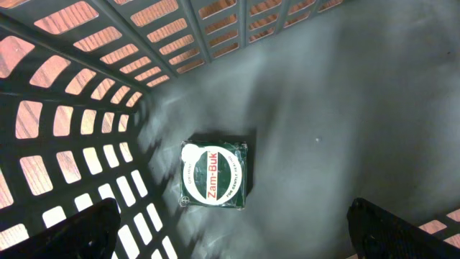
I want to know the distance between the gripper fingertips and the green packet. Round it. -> 13 cm
